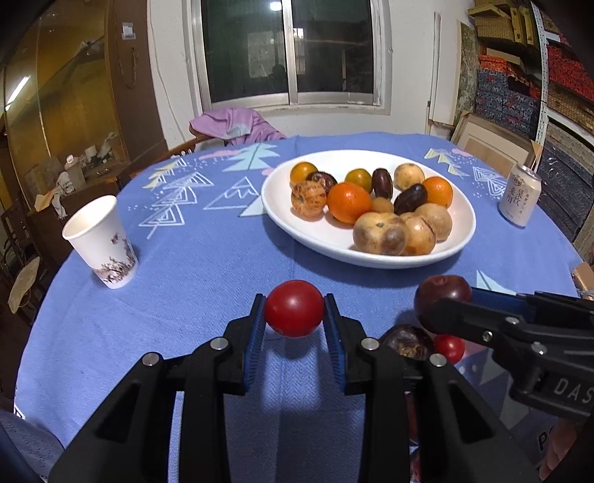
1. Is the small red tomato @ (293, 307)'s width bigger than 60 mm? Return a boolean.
False
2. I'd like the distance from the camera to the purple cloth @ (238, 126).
90.8 cm from the camera.
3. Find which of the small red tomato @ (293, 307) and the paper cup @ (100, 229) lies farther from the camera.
It would be the paper cup.
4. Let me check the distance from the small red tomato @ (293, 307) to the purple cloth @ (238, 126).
Looks like 101.0 cm.
